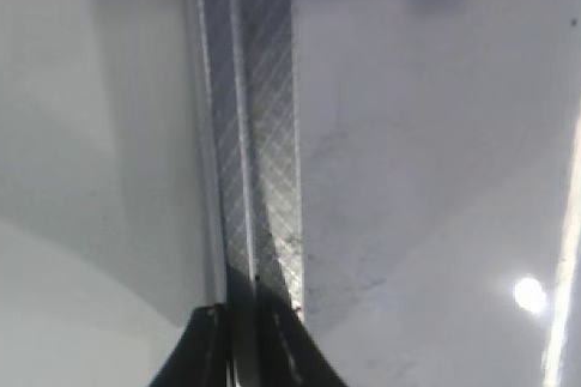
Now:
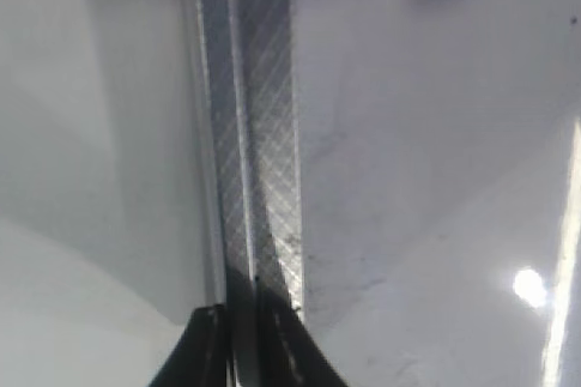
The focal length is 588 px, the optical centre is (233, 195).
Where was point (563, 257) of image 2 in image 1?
[563, 259]
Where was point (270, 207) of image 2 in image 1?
[270, 207]
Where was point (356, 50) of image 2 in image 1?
[356, 54]
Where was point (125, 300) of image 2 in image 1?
[124, 300]
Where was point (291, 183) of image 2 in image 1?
[292, 183]
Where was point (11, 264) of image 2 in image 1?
[12, 264]
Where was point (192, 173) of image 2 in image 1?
[192, 174]
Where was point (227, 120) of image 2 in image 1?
[227, 122]
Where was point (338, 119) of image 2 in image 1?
[337, 122]
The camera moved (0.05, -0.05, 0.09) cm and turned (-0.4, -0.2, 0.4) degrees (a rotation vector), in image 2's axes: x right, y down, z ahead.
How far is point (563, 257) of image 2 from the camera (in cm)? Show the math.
In image 1: (563, 259)
Lens distortion: small
Corrected for the turn = (563, 259) rotated by (0.4, 0.2, -0.4) degrees = (566, 253)
Shift in y = 253 - 257 = -4 px, too small to triangulate
Depth: about 12.9 cm
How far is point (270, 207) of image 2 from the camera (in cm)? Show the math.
In image 1: (270, 207)
Lens distortion: small
Corrected for the turn = (270, 207) rotated by (0.4, 0.2, -0.4) degrees = (272, 203)
Shift in y = 203 - 207 = -4 px, too small to triangulate
Depth: about 11.0 cm
